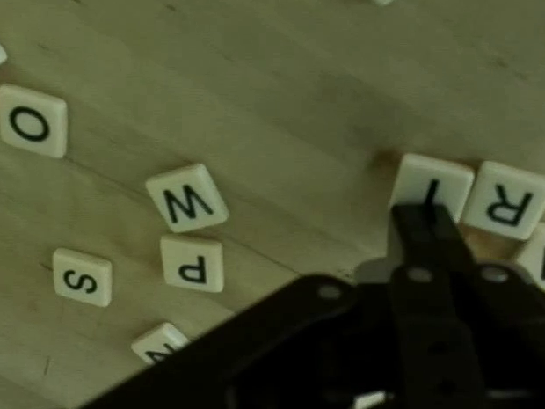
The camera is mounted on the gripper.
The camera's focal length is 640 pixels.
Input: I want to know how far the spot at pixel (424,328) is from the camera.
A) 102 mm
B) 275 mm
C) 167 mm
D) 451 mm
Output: A) 102 mm
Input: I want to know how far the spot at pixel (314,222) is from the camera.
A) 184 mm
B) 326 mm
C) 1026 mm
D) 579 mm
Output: A) 184 mm
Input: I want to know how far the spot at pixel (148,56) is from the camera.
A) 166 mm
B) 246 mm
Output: A) 166 mm
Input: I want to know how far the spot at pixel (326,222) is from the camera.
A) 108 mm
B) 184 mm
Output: B) 184 mm
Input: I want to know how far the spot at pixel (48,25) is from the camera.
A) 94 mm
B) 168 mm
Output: B) 168 mm
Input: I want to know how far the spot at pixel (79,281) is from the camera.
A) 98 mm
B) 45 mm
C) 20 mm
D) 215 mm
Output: D) 215 mm
